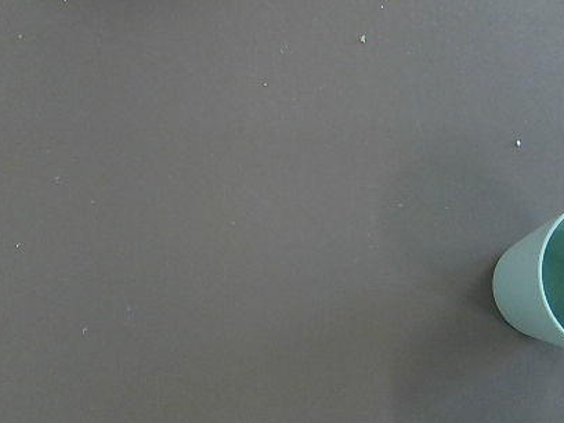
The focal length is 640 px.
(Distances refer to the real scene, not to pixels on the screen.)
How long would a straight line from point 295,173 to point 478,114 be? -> roughly 0.119 m
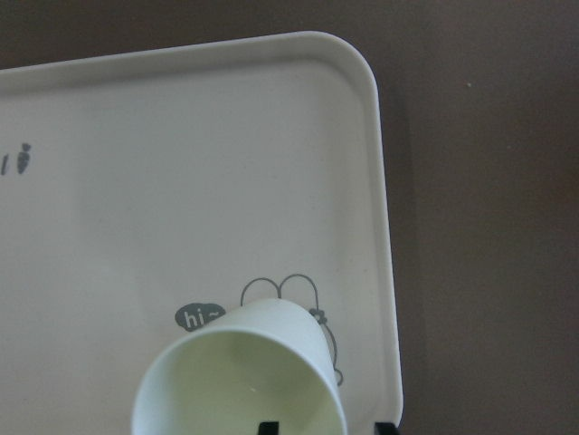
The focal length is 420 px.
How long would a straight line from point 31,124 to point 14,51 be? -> roughly 0.042 m
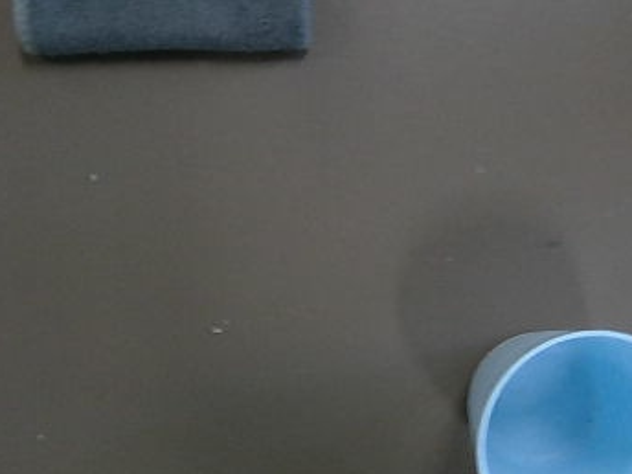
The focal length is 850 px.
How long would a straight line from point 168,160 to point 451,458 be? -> roughly 0.174 m
